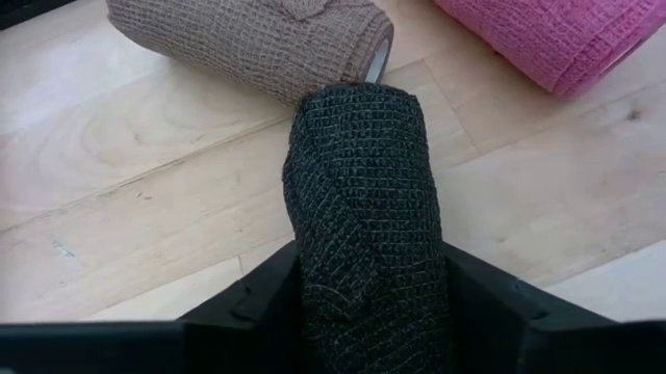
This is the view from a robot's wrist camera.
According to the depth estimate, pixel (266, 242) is five inches from the camera.
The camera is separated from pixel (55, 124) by six inches.
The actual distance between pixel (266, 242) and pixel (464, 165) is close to three inches.
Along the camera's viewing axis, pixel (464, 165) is five inches out.
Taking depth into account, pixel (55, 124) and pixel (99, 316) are four inches apart.
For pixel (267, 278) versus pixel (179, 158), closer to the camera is pixel (267, 278).
